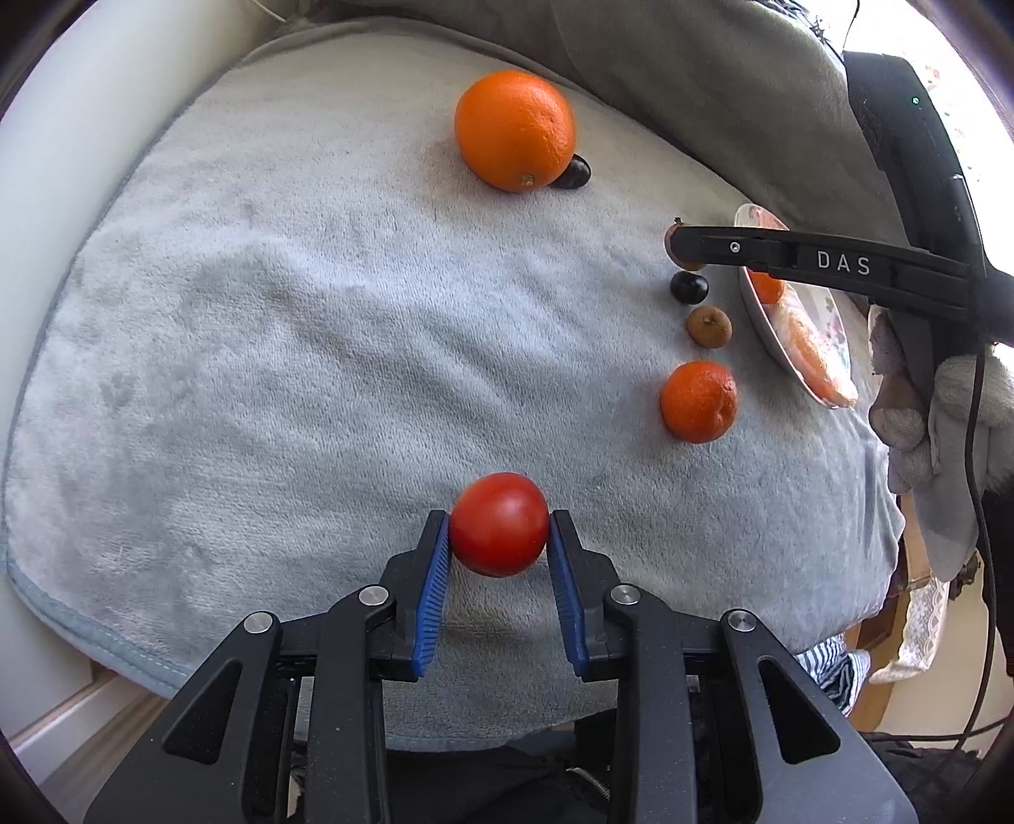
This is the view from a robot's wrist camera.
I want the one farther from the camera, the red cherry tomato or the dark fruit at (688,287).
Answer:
The dark fruit.
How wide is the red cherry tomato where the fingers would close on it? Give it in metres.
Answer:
0.03 metres.
